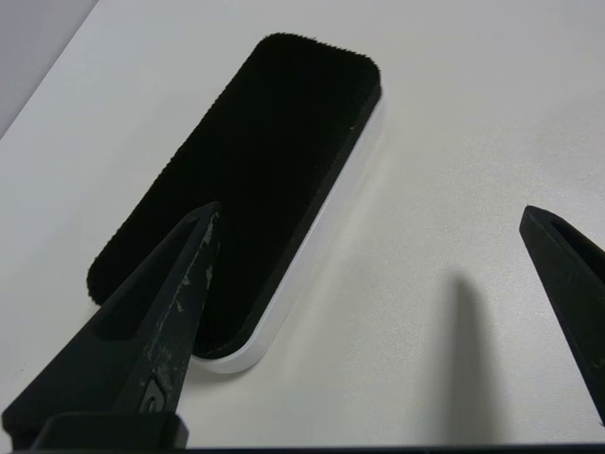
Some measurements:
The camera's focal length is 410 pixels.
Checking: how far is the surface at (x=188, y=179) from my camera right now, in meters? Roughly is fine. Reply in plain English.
I'd estimate 0.14 meters.
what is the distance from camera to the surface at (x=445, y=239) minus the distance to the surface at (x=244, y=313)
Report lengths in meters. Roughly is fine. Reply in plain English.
It's 0.03 meters deeper.
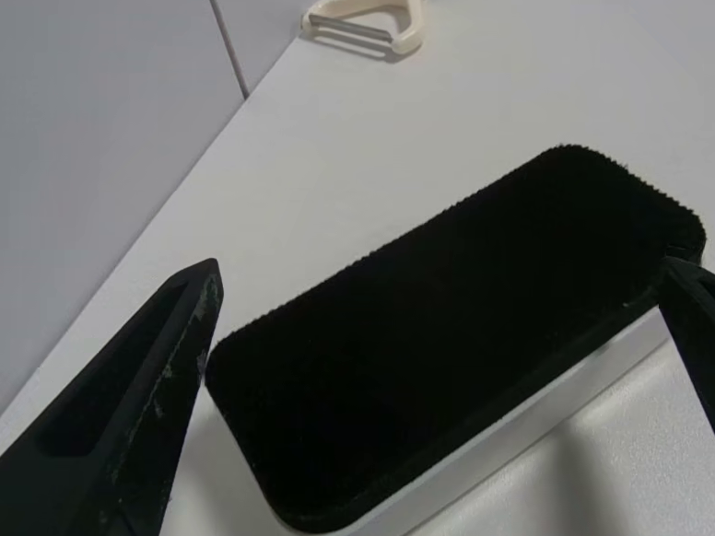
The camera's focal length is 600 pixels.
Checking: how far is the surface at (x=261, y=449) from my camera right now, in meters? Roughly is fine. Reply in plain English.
I'd estimate 0.12 meters.
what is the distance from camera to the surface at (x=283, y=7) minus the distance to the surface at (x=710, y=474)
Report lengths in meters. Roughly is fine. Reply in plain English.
It's 0.15 meters deeper.
